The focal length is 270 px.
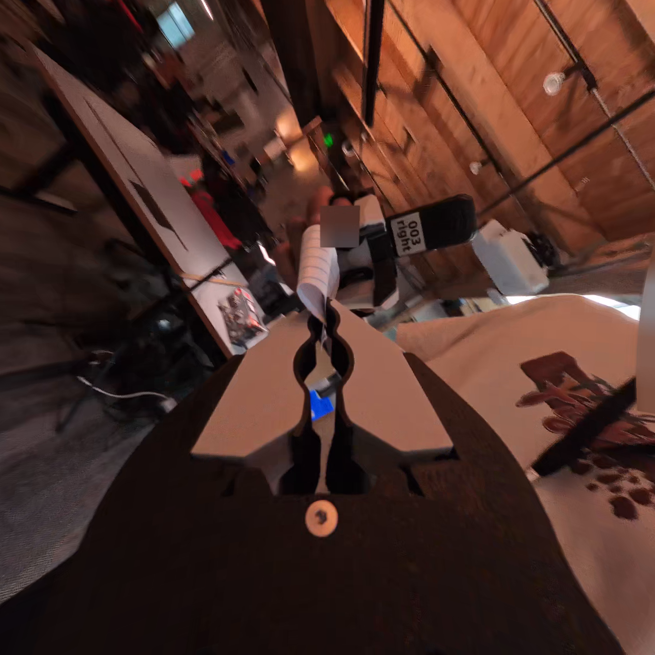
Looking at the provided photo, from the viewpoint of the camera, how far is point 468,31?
2441mm

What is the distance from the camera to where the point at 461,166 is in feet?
12.114

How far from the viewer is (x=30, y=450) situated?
3.278ft

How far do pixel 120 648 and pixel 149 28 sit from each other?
580.6 cm

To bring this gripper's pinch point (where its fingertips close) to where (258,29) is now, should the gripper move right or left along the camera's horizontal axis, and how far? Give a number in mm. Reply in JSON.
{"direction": "left", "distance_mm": 1162}

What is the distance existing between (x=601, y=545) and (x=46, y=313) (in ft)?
6.381

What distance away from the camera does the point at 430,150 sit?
3.722m

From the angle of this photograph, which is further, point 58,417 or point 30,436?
point 58,417

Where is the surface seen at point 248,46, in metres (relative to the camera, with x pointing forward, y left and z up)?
(4.739, 1.362, 4.845)

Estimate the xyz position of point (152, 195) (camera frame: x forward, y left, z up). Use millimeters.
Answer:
(1374, 874, 659)

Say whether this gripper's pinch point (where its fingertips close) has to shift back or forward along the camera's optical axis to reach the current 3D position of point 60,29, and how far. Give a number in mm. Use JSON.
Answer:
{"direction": "forward", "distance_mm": 2276}

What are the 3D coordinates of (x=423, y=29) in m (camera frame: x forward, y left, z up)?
(2.490, -0.873, 2.703)

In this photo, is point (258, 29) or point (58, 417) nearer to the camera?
point (58, 417)

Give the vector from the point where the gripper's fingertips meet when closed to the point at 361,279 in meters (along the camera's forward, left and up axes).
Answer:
(0.081, -0.029, 0.026)

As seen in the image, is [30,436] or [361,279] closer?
[361,279]

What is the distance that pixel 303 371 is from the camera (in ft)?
0.316

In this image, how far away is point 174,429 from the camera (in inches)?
2.74

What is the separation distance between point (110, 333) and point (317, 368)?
4.000ft

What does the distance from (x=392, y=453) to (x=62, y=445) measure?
154.1cm

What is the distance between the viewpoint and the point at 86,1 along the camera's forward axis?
247.1cm

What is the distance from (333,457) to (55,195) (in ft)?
8.623

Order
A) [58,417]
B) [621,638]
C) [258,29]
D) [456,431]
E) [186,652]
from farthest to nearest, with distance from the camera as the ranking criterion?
[258,29], [58,417], [621,638], [456,431], [186,652]

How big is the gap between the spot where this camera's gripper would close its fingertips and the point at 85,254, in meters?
2.301

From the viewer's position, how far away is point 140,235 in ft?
4.023

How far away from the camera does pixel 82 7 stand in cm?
247.3

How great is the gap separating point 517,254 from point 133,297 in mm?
3073

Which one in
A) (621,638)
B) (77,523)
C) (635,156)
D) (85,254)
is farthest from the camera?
(635,156)
